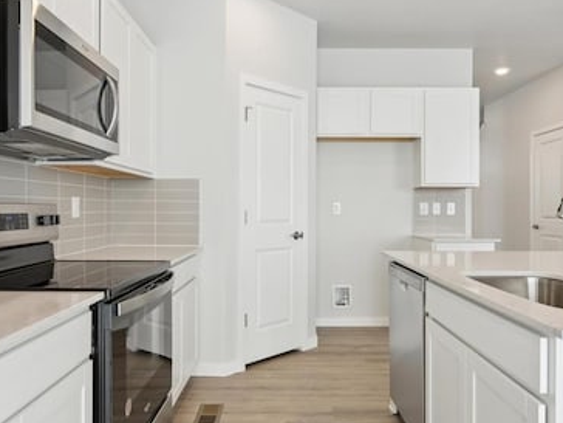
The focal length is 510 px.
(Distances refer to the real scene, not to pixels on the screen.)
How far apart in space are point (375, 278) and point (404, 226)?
568mm

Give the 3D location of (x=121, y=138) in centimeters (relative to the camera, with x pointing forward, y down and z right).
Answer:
(270, -39, -86)

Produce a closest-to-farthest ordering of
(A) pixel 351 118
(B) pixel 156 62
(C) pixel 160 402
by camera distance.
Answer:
(C) pixel 160 402 → (B) pixel 156 62 → (A) pixel 351 118

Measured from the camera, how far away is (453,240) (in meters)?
4.12

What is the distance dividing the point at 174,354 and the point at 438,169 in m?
2.98

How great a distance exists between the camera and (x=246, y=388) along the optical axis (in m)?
3.14

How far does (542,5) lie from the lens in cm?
385

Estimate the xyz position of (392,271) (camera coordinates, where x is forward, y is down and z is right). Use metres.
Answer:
(2.62, 0.31, 0.57)

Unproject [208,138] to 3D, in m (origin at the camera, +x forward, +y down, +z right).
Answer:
(3.41, -0.49, -0.50)

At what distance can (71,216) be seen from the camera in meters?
2.76

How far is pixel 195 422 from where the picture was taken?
8.61 ft

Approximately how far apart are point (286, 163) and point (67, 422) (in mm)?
2715

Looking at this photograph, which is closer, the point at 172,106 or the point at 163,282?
the point at 163,282

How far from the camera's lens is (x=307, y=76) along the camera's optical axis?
3981 millimetres

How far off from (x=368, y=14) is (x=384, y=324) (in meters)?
2.76

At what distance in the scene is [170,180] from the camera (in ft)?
11.2

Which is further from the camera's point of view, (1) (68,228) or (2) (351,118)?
(2) (351,118)

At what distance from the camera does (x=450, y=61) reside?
4.78m

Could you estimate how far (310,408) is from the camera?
282 centimetres

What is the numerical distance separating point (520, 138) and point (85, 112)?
5.95 m

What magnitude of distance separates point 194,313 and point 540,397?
2.31 meters

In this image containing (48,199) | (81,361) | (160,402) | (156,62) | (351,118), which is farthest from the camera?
(351,118)

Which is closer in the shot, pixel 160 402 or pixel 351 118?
pixel 160 402
